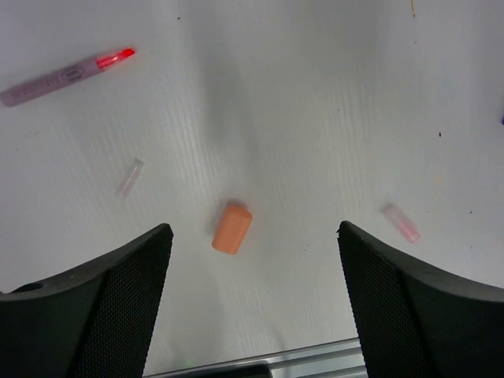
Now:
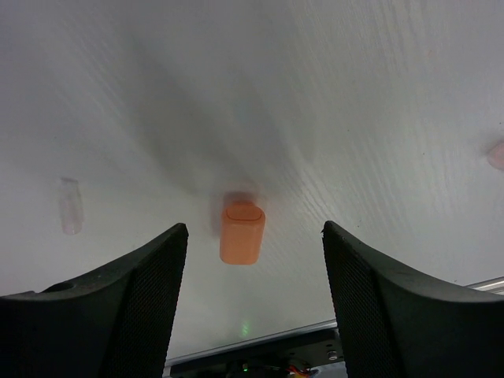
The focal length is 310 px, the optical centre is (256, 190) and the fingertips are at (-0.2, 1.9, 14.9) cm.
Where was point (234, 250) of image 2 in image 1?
[225, 237]
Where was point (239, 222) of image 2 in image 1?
[235, 212]
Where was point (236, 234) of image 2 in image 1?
[231, 222]
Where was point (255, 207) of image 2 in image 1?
[246, 210]
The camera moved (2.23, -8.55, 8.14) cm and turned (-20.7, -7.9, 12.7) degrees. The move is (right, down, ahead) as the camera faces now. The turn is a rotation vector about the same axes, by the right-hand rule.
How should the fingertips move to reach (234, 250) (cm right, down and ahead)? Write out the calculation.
Match in image 1: (225, 237)
Lens distortion: small
Without the rotation = (225, 237) rotated by (20.7, 7.9, -12.7) degrees = (266, 125)
Disparity in y = 125 - 250 = -125 px
Pixels from centre = 125 - 190 = -65 px
Depth = (focal length * move down - pixels from centre * move ahead) / disparity = (310 * (-8.55) - (-65) * 8.14) / (-125) = (-2650.5 - (-529.1)) / (-125) = -2121.4 / (-125) = 17.0 cm
Right of the camera = (x - centre x) * depth / focal length = (234 - 256) * 17.0 / 310 = -1.2 cm
Down from the camera = (y - centre y) * depth / focal length = (250 - 190) * 17.0 / 310 = 3.3 cm
From the fingertips = (right, down, depth) - fingertips = (-1.2, 3.3, 17.0) - (-0.2, 1.9, 14.9) = (-1.0, 1.4, 2.1) cm
Is that point where the fingertips would close? no
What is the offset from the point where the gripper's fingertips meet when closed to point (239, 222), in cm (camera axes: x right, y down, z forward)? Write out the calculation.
Match in image 1: (235, 212)
Lens distortion: small
Without the rotation = (235, 212) rotated by (20.7, 7.9, -12.7) degrees = (271, 98)
Disparity in y = 98 - 222 = -124 px
Pixels from centre = 98 - 190 = -92 px
Depth = (focal length * move down - pixels from centre * move ahead) / disparity = (310 * (-8.55) - (-92) * 8.14) / (-124) = (-2650.5 - (-748.88)) / (-124) = -1901.62 / (-124) = 15.3 cm
Right of the camera = (x - centre x) * depth / focal length = (239 - 256) * 15.3 / 310 = -0.8 cm
Down from the camera = (y - centre y) * depth / focal length = (222 - 190) * 15.3 / 310 = 1.6 cm
From the fingertips = (right, down, depth) - fingertips = (-0.8, 1.6, 15.3) - (-0.2, 1.9, 14.9) = (-0.6, -0.3, 0.4) cm
Is that point where the fingertips would close? yes
